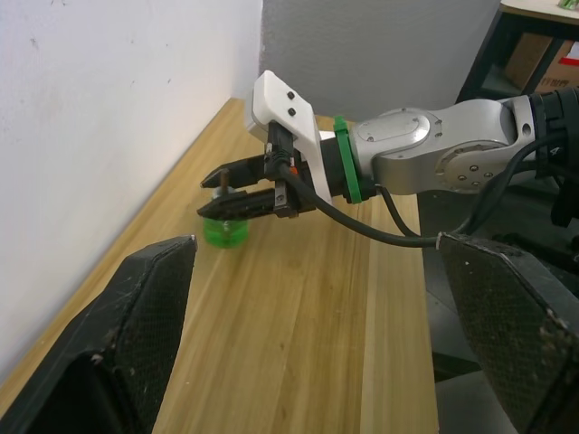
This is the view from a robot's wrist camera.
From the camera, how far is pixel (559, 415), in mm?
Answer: It's 62 mm away.
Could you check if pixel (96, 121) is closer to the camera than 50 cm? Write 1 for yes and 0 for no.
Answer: 1
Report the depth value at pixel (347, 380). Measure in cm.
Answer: Maybe 26 cm.
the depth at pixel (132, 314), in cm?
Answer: The depth is 6 cm.
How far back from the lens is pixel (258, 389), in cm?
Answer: Maybe 25 cm.
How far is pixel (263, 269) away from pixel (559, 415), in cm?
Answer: That's roughly 28 cm.
